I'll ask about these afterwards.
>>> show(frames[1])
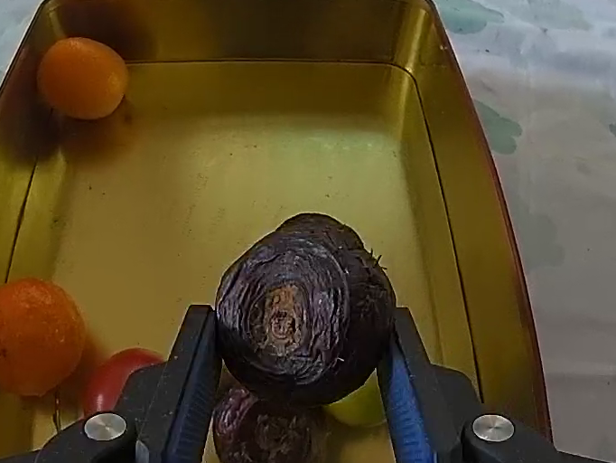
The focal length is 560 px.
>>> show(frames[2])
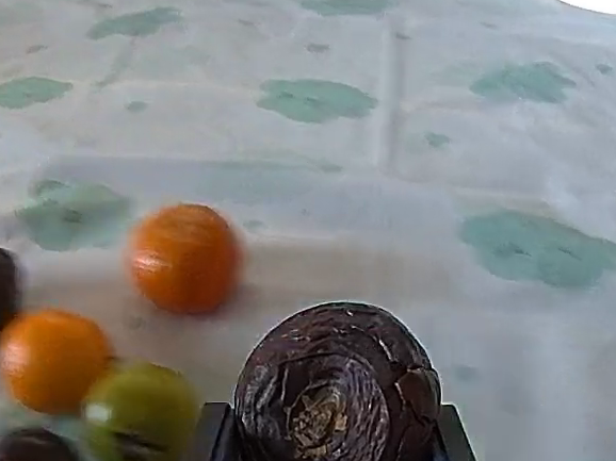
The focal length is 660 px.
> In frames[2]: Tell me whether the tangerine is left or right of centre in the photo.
left
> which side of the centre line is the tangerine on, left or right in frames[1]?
left
